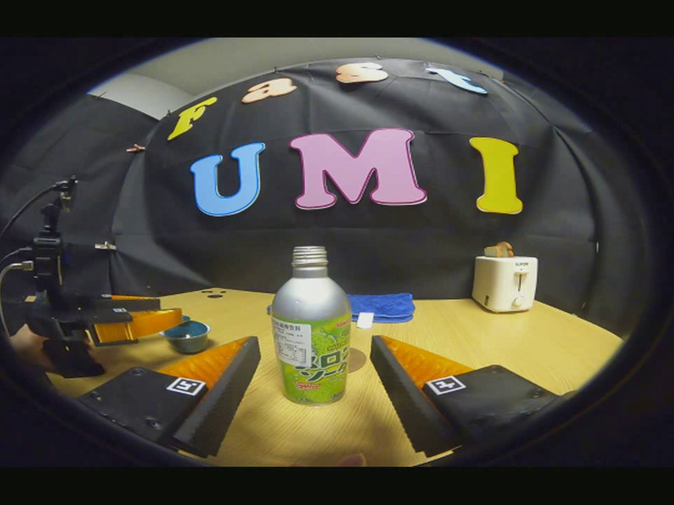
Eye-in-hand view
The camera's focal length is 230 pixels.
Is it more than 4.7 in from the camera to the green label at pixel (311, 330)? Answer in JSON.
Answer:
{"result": true}
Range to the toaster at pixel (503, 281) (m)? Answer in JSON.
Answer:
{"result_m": 0.426}
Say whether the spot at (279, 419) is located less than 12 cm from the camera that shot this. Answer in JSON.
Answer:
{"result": false}
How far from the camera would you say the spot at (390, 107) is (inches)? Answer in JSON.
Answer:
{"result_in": 21.3}
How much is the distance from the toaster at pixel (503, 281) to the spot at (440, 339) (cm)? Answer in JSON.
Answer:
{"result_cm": 24.6}
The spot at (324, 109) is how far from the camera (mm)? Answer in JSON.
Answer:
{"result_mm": 571}
